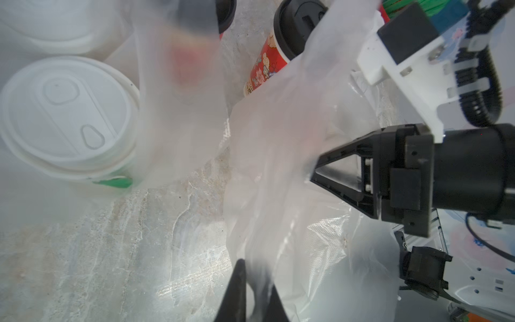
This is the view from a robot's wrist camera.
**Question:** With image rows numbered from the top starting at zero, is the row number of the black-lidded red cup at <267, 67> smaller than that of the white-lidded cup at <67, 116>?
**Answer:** Yes

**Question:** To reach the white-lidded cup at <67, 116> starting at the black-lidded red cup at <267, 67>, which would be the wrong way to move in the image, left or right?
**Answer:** Right

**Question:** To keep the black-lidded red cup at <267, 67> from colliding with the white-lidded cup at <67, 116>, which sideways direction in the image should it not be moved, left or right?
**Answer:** Left

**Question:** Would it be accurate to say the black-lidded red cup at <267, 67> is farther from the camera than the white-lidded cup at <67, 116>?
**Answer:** Yes

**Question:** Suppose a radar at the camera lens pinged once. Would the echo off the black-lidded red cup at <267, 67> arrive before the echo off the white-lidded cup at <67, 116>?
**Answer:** No

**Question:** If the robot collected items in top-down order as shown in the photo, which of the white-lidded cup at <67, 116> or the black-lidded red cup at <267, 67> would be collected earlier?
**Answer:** The black-lidded red cup

